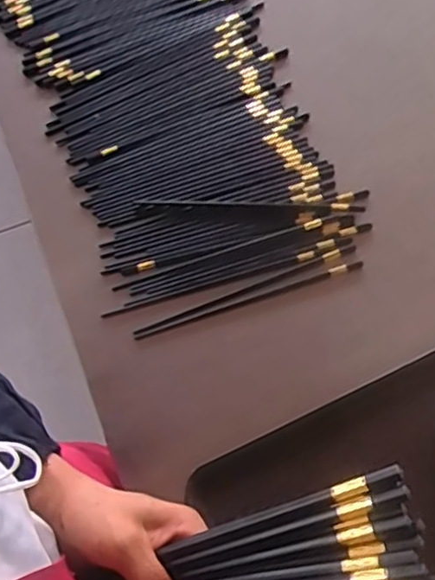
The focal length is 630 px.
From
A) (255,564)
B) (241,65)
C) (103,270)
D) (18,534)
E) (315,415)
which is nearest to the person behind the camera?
(18,534)

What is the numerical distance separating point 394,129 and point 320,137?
0.289ft

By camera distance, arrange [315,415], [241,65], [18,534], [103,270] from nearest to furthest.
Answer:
[18,534], [315,415], [103,270], [241,65]

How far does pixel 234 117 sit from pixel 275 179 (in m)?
0.10

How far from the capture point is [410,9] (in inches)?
32.68

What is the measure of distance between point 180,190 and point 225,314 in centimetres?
16.0

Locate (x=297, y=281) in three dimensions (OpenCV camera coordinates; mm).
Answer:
(91, -10, 713)

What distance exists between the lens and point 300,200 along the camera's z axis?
73.6 centimetres

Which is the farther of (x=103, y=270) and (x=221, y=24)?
(x=221, y=24)

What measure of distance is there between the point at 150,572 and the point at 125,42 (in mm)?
654

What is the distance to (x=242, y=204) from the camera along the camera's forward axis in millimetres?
743

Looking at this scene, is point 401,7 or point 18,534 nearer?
point 18,534

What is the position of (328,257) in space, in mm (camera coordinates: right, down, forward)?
(126, -37, 716)

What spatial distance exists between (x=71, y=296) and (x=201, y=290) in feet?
0.48

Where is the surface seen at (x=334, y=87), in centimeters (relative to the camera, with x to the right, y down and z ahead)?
(14.5, -25.1, 79.0)

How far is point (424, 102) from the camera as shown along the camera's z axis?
767 mm

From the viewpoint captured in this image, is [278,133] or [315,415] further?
[278,133]

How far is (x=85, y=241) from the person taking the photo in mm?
737

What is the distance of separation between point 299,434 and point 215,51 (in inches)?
19.03

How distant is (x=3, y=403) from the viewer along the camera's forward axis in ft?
1.46

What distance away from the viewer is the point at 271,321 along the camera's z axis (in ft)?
2.29

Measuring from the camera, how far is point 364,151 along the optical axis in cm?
75.5

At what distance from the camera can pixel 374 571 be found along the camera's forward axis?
1.068ft
